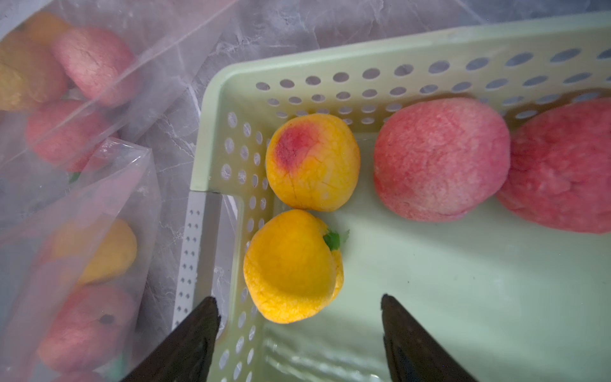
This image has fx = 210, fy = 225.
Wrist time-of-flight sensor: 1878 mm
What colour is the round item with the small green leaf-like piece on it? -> It is yellow-orange.
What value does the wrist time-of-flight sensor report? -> 1878 mm
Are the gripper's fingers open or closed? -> The gripper is open, with a gap between its two fingers.
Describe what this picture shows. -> A gripper's dark fingertips reach over a perforated plastic basket holding several round fruit-like items, with more of them in clear plastic bags to the left.
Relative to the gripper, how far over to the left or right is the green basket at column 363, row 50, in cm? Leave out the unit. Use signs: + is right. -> 2.9
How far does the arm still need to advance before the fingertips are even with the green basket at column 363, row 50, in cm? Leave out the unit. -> 5.1
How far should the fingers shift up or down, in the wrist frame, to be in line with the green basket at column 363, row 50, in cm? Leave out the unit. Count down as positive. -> -9.6
